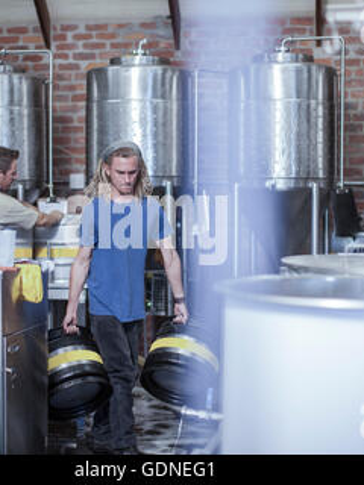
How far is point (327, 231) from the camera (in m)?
5.15
